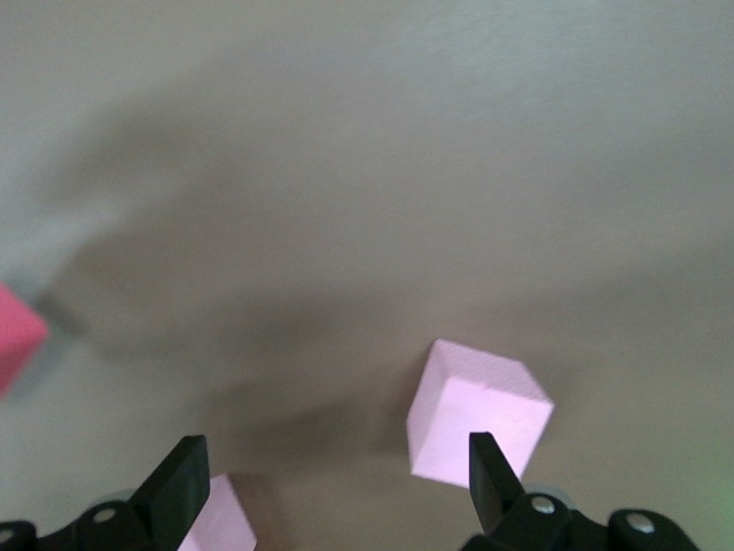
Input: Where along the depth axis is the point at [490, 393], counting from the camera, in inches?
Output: About 9.5 in.
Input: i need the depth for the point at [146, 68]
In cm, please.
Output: I'd estimate 26.2 cm.
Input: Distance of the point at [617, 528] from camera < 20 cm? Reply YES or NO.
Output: YES
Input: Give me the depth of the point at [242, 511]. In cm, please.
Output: It's 32.0 cm away.
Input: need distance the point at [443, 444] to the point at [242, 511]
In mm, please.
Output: I'd say 170 mm.
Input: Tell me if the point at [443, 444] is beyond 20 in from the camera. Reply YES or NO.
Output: NO
